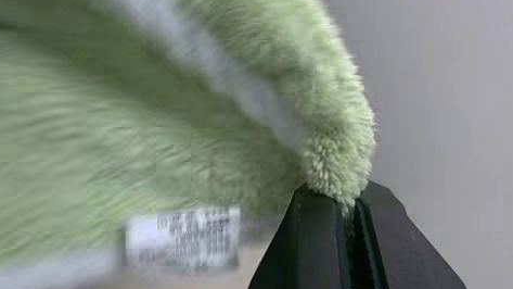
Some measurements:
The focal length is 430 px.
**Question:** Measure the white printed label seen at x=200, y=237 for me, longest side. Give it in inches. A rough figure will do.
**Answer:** 1 in, roughly.

